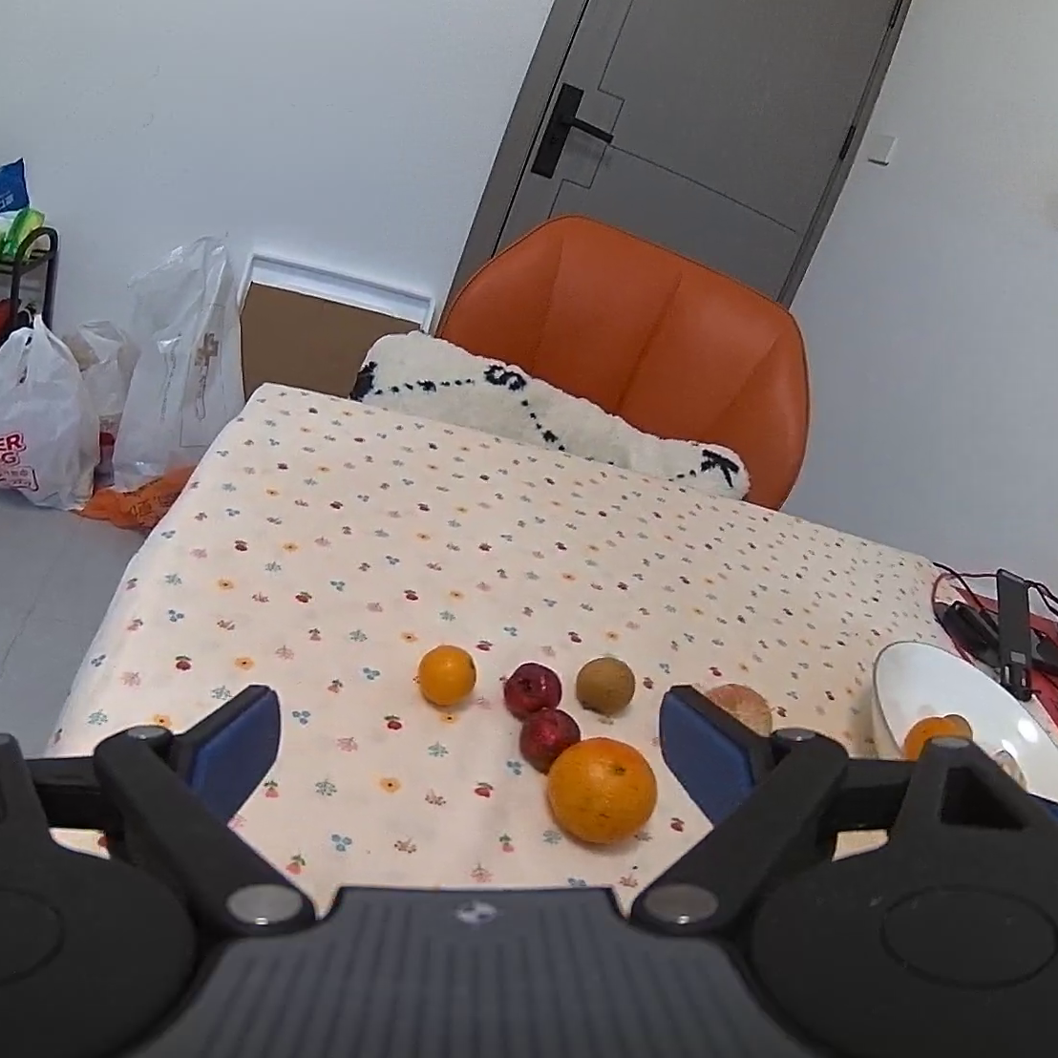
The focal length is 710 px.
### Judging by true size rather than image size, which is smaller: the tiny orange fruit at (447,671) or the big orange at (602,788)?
The tiny orange fruit.

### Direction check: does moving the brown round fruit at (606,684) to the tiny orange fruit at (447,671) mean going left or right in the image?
Left.

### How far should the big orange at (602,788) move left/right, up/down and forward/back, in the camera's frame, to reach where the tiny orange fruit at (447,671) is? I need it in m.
Left 0.058 m, up 0.036 m, forward 0.044 m.

